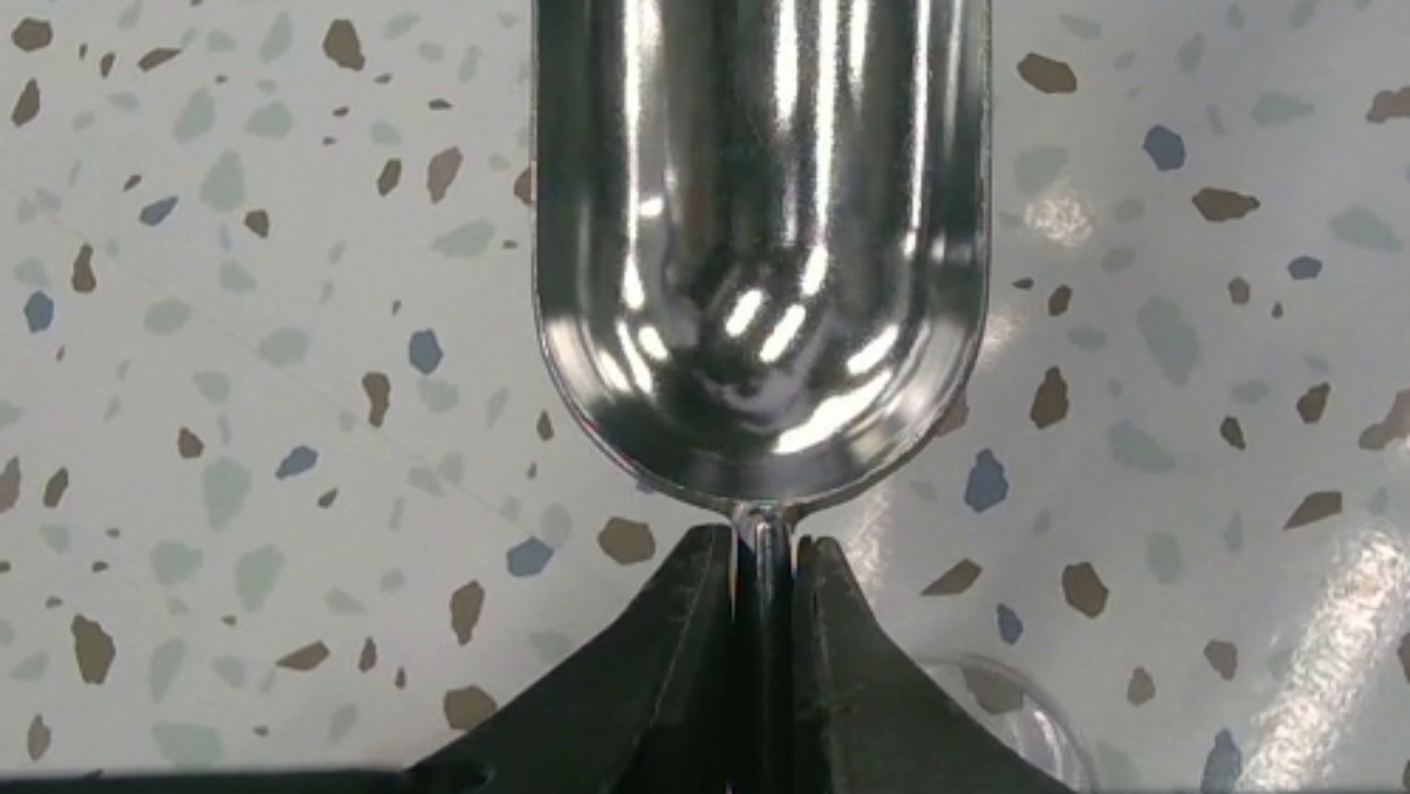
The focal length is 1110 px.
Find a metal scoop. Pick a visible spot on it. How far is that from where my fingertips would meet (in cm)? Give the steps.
Where the fingertips would meet: pixel (765, 553), depth ≈ 14.8 cm
Metal scoop: pixel (761, 120), depth ≈ 14.2 cm
Forward = object depth - fingertip depth = 14.2 - 14.8 = -0.6 cm
Right of the fingertips ≈ 0.0 cm
Down from the fingertips ≈ -5.7 cm
Straight-line distance = √(forward² + right² + down²) = √((-0.6)² + 0.0² + (-5.7)²) = 5.7 cm
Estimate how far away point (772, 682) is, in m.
0.122
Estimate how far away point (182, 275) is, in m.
0.396
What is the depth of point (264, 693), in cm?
35.3
